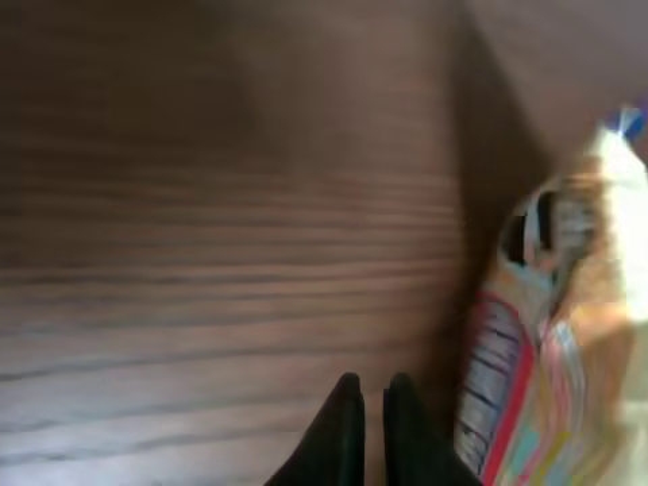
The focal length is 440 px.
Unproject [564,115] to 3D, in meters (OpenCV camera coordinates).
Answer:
(0.135, -0.072, 0.233)

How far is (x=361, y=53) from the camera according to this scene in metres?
0.17

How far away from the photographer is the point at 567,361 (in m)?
0.14

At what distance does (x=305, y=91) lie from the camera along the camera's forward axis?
0.527 ft

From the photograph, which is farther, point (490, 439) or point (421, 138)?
point (421, 138)

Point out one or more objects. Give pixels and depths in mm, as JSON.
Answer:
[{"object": "packet", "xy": [583, 336], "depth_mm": 140}]

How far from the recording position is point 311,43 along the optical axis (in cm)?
16.0

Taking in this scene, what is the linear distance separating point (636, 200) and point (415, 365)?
0.363 feet

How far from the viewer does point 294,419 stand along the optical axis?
0.17 meters

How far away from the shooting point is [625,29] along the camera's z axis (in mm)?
256

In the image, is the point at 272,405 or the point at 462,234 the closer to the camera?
the point at 272,405

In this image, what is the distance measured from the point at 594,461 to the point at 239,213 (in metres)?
0.14

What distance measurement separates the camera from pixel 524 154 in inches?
8.61

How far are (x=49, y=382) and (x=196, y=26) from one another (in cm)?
11.4

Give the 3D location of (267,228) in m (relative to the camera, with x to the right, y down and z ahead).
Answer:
(-0.019, -0.005, 0.158)

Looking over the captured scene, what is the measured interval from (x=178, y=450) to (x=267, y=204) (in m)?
0.09

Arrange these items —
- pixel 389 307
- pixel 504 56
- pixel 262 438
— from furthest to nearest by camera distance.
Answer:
1. pixel 504 56
2. pixel 389 307
3. pixel 262 438

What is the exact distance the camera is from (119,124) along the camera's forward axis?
5.31 inches
